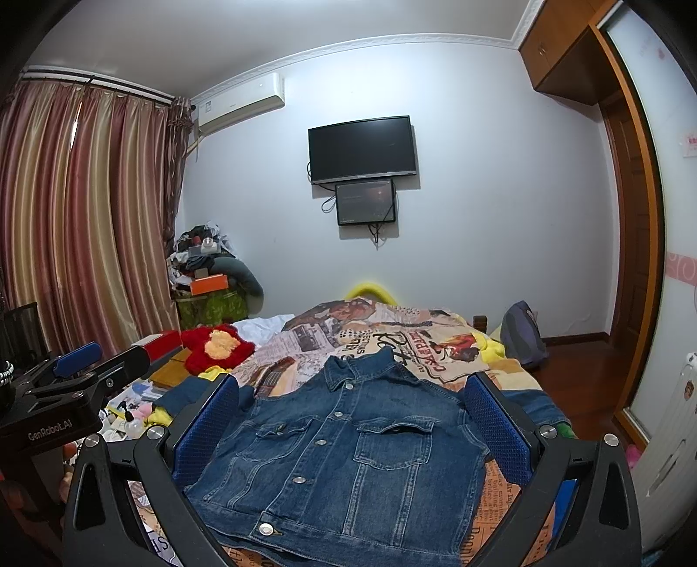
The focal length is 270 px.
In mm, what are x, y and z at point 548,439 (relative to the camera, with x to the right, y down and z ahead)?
(66, 49, 62)

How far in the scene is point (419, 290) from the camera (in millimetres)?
1862

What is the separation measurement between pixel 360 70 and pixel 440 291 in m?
1.833

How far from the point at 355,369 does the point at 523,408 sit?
41.0cm

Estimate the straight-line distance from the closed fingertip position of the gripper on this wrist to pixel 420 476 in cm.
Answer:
27.3

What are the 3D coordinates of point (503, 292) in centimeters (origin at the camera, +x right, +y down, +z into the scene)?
(109.4, -1.2, 171.5)

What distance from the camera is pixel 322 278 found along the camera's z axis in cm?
200.8

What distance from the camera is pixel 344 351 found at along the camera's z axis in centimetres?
77.9

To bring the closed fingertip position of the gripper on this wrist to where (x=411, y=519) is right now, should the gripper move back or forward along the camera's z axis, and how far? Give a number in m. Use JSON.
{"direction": "forward", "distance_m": 0.092}

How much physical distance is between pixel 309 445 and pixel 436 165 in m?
1.801

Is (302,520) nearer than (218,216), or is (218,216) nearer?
(302,520)

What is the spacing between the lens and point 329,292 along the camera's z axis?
2.019 metres

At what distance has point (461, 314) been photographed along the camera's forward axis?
182.4cm

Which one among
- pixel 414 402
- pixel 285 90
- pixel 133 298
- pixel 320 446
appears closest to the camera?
pixel 320 446

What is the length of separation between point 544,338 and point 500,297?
557 millimetres

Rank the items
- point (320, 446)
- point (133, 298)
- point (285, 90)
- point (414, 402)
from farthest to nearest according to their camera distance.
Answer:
point (285, 90), point (133, 298), point (414, 402), point (320, 446)

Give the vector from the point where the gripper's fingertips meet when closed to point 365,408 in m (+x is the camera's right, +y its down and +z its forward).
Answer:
(0.027, 0.202, 0.396)

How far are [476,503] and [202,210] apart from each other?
2641 mm

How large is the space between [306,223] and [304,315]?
0.996m

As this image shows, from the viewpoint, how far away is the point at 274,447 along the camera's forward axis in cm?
42.4

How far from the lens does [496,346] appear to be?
74.9cm

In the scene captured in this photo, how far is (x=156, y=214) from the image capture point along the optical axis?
1701 mm

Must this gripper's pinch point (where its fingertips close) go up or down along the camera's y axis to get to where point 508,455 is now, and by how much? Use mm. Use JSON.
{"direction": "down", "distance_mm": 22}

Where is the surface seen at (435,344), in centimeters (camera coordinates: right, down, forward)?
(25.9, 15.7, 79.3)

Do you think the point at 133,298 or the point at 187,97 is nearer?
the point at 133,298

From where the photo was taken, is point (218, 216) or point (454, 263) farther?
point (218, 216)

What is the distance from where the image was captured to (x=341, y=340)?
3.173ft
